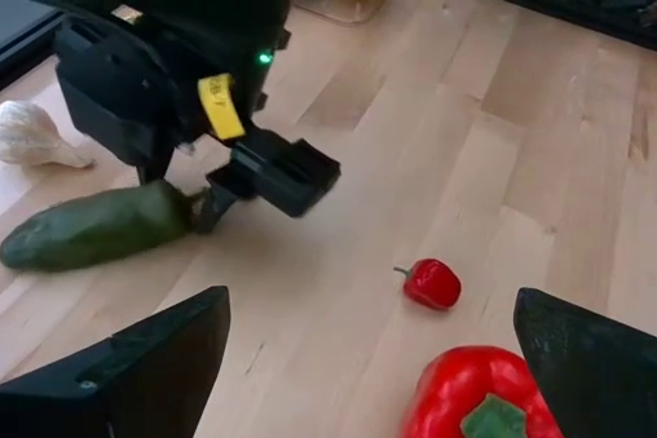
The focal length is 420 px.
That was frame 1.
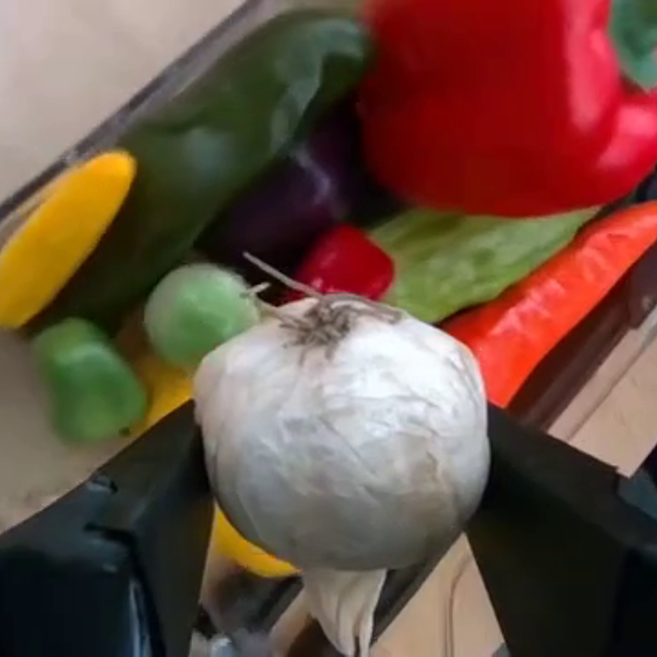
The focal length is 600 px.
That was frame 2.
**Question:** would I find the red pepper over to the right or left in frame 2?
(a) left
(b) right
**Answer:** (b)

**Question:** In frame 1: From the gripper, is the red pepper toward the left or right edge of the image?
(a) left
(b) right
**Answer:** (b)

